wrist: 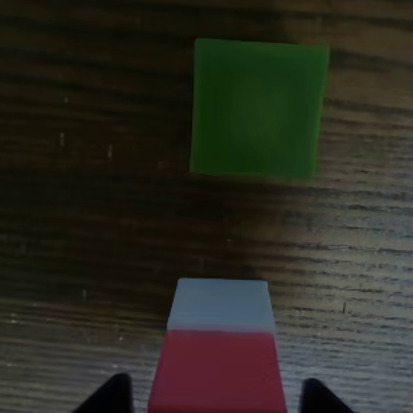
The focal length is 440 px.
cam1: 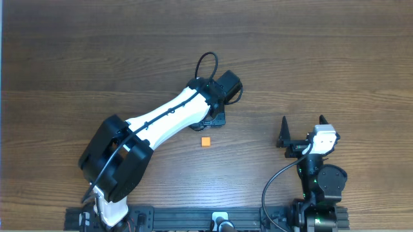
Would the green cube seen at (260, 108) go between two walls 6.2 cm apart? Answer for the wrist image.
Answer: yep
